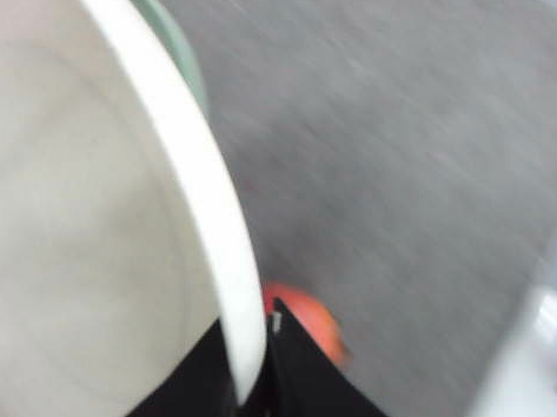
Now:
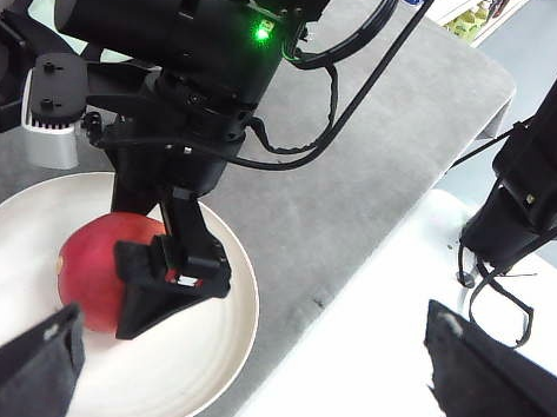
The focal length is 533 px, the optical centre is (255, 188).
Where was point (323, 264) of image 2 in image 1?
out of view
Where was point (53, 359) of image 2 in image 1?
on the gripper
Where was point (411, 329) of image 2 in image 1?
out of view
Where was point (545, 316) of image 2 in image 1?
out of view
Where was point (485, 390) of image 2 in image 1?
on the gripper
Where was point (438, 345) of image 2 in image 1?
on the gripper
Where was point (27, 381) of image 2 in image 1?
on the gripper
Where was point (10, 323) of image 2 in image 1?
out of view
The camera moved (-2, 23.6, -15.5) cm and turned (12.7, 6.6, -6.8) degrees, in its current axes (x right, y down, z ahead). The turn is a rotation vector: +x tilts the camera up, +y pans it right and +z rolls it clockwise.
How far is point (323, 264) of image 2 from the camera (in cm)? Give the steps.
In image 1: out of view, so can't triangulate
Estimated depth ≈ 46.7 cm
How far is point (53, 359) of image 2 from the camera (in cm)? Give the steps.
In image 1: it moves with the camera, so can't triangulate
Estimated depth ≈ 10.5 cm
